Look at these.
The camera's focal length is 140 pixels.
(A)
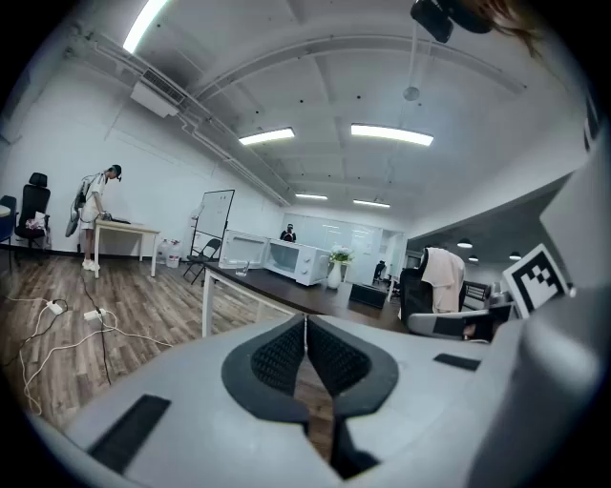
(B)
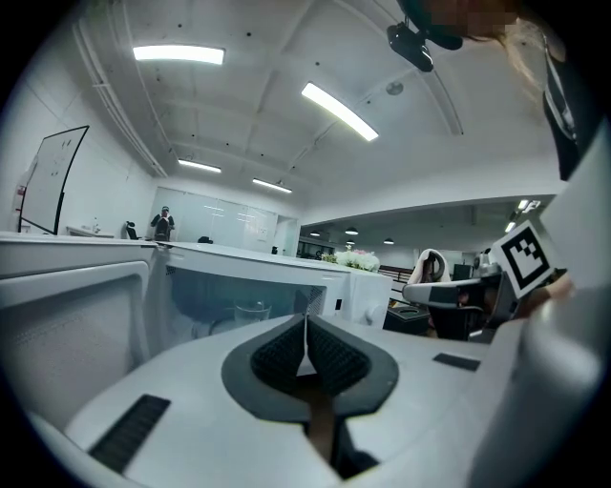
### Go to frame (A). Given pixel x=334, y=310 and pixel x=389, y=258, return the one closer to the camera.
Pixel x=334, y=310.

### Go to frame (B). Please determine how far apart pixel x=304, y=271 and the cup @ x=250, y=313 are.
Approximately 0.13 m.

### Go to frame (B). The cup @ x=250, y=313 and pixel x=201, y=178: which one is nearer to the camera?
The cup @ x=250, y=313.

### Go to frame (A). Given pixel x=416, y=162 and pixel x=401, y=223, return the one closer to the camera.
Pixel x=416, y=162.

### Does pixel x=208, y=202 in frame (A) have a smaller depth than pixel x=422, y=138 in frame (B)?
Nope.

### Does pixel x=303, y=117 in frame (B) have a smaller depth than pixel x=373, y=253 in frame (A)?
Yep.

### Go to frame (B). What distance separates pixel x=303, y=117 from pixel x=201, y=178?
Approximately 3.74 m.

